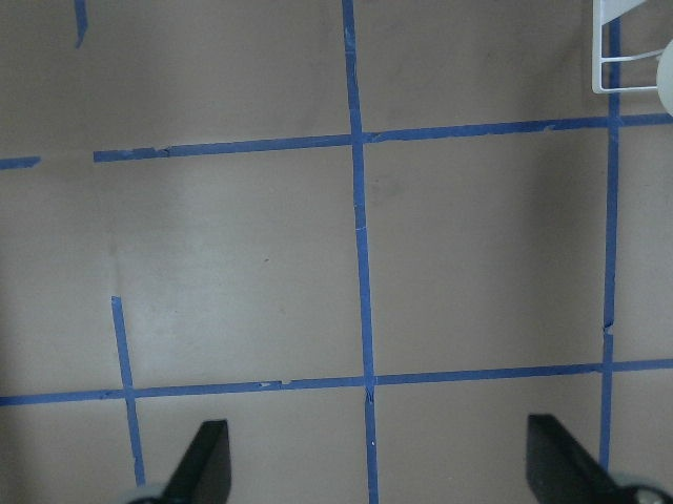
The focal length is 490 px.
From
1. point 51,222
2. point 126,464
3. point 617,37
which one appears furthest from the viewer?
point 126,464

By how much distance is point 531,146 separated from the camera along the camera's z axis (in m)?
0.456

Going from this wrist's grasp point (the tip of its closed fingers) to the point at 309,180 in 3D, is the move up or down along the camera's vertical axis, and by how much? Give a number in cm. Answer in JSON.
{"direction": "up", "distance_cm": 12.6}

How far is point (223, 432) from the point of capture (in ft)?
0.457

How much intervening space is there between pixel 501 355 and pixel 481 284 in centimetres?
7.7

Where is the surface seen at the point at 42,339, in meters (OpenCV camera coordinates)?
(-0.304, 0.092, 0.491)

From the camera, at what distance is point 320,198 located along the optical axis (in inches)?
18.34

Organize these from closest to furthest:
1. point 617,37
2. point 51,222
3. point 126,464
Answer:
point 617,37, point 51,222, point 126,464

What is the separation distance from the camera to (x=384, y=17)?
440mm

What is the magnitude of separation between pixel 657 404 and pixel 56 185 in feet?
2.091

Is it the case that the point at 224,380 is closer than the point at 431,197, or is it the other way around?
the point at 431,197

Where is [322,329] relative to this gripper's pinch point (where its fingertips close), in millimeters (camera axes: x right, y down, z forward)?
(-31, 21, 327)

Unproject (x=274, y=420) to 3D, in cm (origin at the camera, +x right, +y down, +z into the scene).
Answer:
(-7.0, 17.8, 50.2)

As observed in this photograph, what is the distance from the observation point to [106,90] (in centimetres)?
45.2

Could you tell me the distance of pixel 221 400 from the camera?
49.9 cm

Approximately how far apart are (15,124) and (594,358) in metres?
0.609

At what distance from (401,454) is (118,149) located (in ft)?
1.362

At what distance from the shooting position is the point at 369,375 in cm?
49.3

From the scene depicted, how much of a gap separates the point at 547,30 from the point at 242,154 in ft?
0.989

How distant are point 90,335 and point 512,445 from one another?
1.463 ft

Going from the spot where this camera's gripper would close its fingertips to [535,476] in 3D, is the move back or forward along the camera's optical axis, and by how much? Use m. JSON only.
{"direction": "back", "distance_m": 0.021}

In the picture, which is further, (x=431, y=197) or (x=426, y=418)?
(x=426, y=418)

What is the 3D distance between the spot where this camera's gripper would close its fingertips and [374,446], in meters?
0.377

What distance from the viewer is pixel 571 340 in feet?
1.591

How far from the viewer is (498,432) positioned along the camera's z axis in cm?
50.1

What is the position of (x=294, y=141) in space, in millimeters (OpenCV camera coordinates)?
(-45, -101, 458)

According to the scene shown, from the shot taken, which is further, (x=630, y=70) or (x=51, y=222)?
(x=51, y=222)
